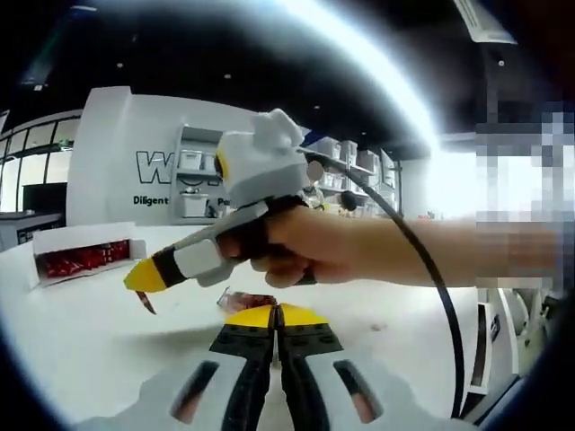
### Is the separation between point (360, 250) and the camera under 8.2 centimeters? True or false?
False.

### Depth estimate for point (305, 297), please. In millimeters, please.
263 millimeters.

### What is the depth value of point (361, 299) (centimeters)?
Its depth is about 24.6 centimeters.

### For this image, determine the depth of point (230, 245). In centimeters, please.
It's roughly 12.7 centimeters from the lens.

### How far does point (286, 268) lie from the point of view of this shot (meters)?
Approximately 0.169 meters.

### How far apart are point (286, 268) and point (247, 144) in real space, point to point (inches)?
I'd say 4.4 inches.

